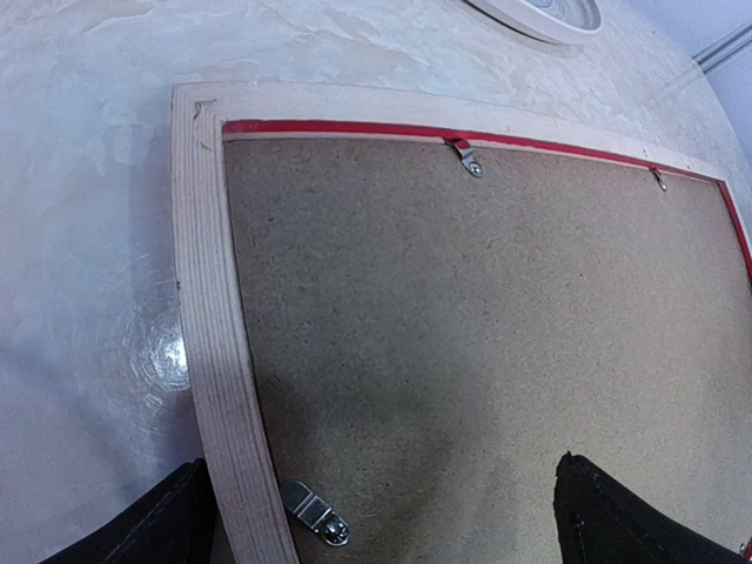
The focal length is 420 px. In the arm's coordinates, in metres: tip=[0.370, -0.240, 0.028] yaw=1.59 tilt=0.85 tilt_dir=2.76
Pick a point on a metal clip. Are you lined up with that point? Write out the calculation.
Metal clip: at (301, 502)
Going straight down, the gripper lands at: (365, 481)
Gap right in the picture ≈ -0.018 m
Gap up in the picture ≈ -0.005 m
Picture right, in the arm's axes = (cos(yaw), sin(yaw)) = (cos(1.59), sin(1.59)) = (-0.019, 1.000)
Picture up, in the arm's axes = (-sin(yaw), cos(yaw)) = (-1.000, -0.019)
Move = gap right × picture right + gap up × picture up = -0.018 × (-0.019, 1.000) + (-0.005) × (-1.000, -0.019) = (0.005, -0.018) m
Target = tip + move = (0.370, -0.240) + (0.005, -0.018) = (0.375, -0.258) m
Distance to move = √(0.005² + (-0.018)²) = 0.019 m
Lined up (within 0.02 m)? 0.019 < 0.02, so yes
